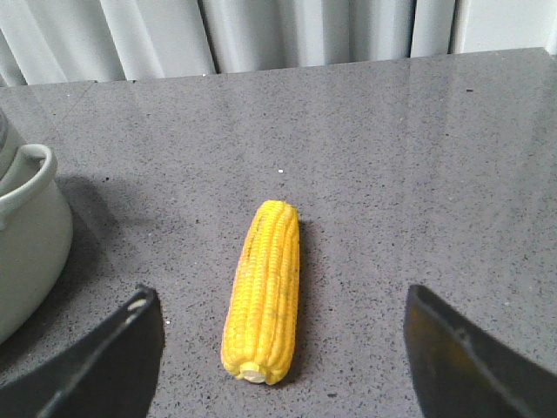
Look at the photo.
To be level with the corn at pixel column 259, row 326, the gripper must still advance 135 millimeters.
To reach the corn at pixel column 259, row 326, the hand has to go left.
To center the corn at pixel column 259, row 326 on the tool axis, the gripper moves 13 millimeters left and 106 millimeters down.
